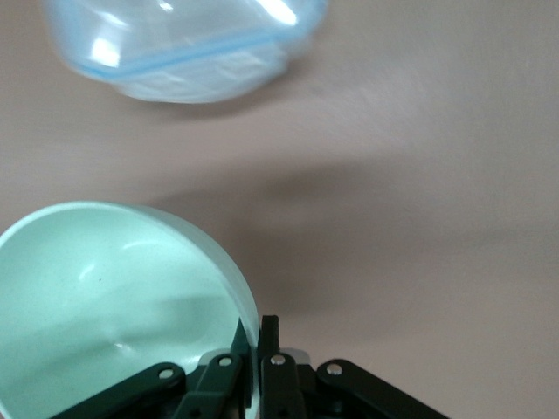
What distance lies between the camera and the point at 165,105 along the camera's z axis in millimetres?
247

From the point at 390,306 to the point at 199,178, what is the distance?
175 mm

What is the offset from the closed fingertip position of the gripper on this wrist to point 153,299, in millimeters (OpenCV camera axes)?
(-60, -10, 23)

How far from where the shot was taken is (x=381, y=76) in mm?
225

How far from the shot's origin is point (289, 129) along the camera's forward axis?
0.785ft

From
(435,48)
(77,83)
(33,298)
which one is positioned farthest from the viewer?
(77,83)

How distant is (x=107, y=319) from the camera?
183 millimetres

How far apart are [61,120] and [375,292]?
27.4cm

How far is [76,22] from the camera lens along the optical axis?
240 millimetres

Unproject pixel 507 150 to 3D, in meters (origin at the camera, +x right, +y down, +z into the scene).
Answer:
(0.152, -0.041, 0.225)

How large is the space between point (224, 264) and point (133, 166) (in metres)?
0.154

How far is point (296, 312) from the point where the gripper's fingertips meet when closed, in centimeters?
10.6

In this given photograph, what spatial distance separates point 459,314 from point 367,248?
0.087 metres

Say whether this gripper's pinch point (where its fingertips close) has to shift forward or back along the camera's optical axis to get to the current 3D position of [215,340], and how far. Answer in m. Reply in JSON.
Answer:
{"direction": "forward", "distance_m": 0.022}

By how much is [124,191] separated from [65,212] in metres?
0.118

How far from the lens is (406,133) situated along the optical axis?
0.759 feet

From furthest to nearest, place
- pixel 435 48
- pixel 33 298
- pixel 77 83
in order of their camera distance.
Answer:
pixel 77 83, pixel 435 48, pixel 33 298

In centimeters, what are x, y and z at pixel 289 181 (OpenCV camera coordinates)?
(0.6, -2.2, 24.6)

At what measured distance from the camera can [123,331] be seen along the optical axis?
186 mm

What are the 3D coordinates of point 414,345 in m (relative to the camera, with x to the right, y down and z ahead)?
(0.103, 0.104, 0.260)

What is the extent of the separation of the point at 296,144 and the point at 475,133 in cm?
12.1

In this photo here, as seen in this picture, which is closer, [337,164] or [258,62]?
[258,62]

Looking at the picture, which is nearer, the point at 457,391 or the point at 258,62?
the point at 258,62

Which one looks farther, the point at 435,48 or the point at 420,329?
the point at 420,329

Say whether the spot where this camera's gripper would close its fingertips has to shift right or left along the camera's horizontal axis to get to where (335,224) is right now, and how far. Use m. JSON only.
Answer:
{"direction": "right", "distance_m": 0.050}

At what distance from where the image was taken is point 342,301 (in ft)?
0.852

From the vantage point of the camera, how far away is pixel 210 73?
0.604 feet
